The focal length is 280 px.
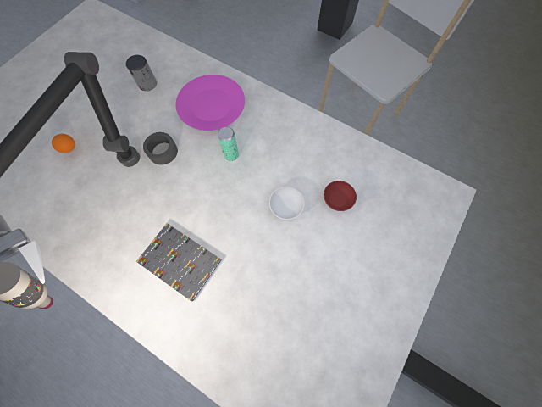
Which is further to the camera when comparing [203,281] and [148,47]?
[148,47]

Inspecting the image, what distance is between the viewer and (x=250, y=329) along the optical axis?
2.646ft

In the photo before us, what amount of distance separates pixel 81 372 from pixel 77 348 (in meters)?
0.120

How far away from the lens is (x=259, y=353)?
785mm

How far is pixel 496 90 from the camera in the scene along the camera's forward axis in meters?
2.099

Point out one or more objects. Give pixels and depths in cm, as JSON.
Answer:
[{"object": "can", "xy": [141, 72], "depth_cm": 102.4}, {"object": "bowl", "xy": [286, 203], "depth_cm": 93.7}, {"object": "book", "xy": [179, 261], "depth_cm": 85.6}]

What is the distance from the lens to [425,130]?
1.977 m

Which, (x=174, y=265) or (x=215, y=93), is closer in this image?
(x=174, y=265)

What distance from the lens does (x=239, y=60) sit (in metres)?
2.208

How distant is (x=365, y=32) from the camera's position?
5.495 ft

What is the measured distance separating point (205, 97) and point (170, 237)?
56.2cm

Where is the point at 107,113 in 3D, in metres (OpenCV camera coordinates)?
(-0.479, -0.264, 0.827)

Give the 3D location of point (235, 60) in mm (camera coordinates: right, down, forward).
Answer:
(-281, -1114, 2208)

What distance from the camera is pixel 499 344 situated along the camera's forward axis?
59.13 inches

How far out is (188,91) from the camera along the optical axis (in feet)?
3.573

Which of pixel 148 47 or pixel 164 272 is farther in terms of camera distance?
pixel 148 47

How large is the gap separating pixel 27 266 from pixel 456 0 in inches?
104.48

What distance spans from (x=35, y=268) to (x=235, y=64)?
2.006 metres
